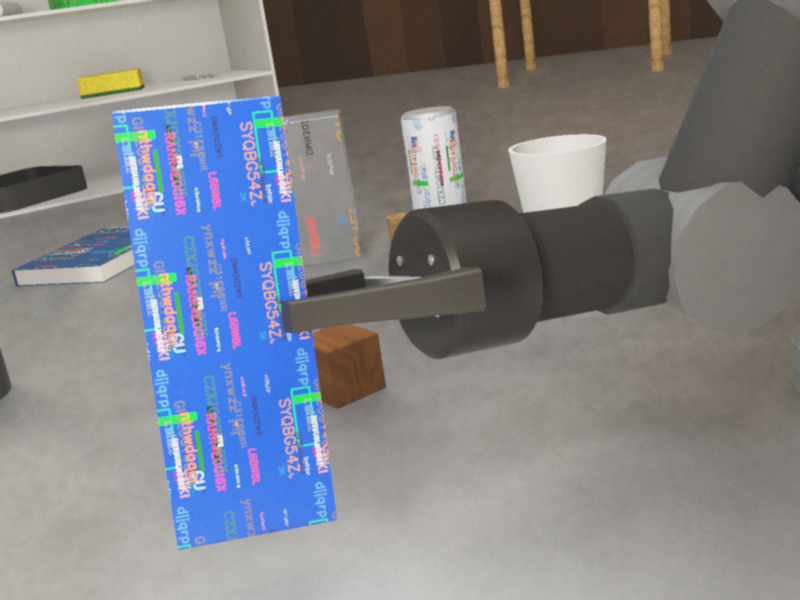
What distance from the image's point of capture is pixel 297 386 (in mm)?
389

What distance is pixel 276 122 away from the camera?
0.380 metres

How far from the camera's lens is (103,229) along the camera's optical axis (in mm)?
1212

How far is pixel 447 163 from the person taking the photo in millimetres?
1091

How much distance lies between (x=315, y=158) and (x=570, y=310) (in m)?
0.512

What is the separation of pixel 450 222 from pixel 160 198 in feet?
0.454

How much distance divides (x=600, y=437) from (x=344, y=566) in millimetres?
174

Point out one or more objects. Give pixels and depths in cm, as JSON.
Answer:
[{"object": "can", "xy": [433, 157], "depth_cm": 108.5}, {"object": "box", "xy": [225, 318], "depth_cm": 38.1}]

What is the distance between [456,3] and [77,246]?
7.225 feet

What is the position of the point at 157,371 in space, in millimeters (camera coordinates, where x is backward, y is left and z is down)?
(-377, 100, 29)

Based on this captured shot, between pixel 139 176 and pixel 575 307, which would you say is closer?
pixel 139 176

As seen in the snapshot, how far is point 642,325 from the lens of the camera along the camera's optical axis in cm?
68.5

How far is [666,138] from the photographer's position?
1371 millimetres

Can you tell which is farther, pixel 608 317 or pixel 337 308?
pixel 608 317

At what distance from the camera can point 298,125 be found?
927 mm

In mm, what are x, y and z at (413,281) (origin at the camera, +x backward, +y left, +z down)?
(-385, -6, -8)

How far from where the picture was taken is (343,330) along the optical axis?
64.0 centimetres

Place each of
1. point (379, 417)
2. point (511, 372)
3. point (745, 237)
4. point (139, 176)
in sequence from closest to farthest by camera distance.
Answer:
point (139, 176), point (745, 237), point (379, 417), point (511, 372)
